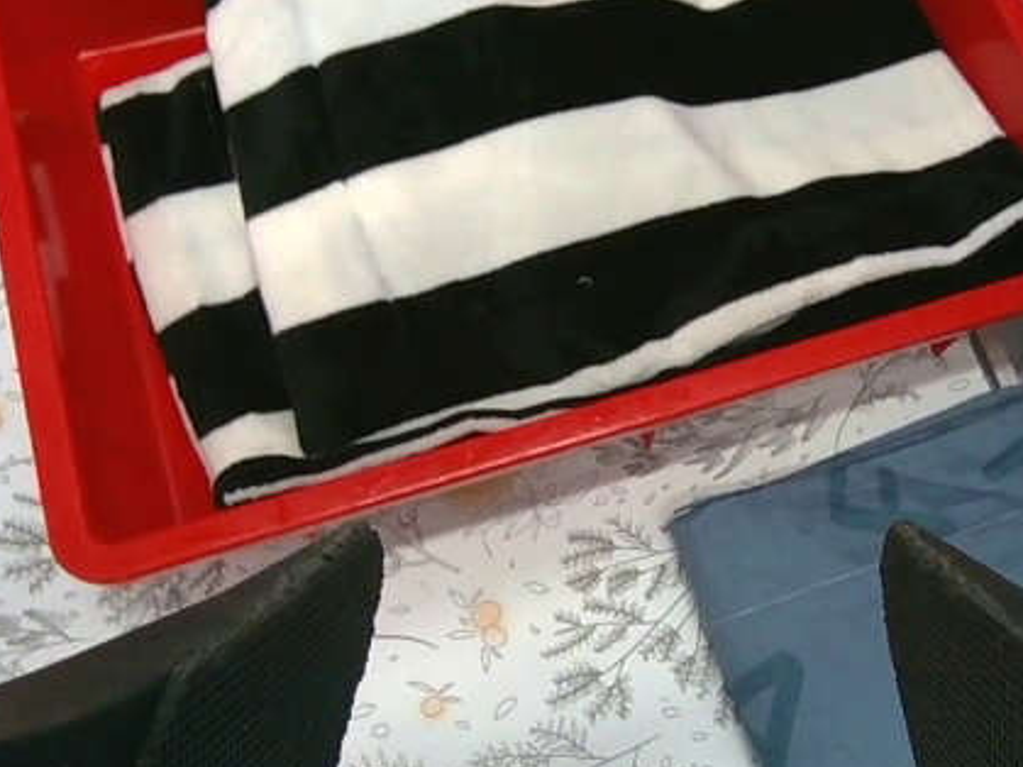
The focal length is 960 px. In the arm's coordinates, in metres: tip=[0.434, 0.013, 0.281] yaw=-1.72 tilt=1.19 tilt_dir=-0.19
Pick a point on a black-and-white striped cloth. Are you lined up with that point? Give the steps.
Black-and-white striped cloth: at (506, 181)
Spot straight below the gripper: (578, 662)
Gap right in the image ≈ -0.036 m
Gap up in the image ≈ 0.194 m
Image right, in the arm's axes = (cos(yaw), sin(yaw)) = (cos(-1.72), sin(-1.72)) = (-0.149, -0.989)
Image up, in the arm's axes = (-sin(yaw), cos(yaw)) = (0.989, -0.149)
Move = gap right × image right + gap up × image up = -0.036 × (-0.149, -0.989) + 0.194 × (0.989, -0.149) = (0.197, 0.007) m
Goal = tip + move = (0.434, 0.013) + (0.197, 0.007) = (0.631, 0.020) m
Length of the move = √(0.197² + 0.007²) = 0.197 m
Lined up (within 0.02 m)? 0.197 ≥ 0.02, so no
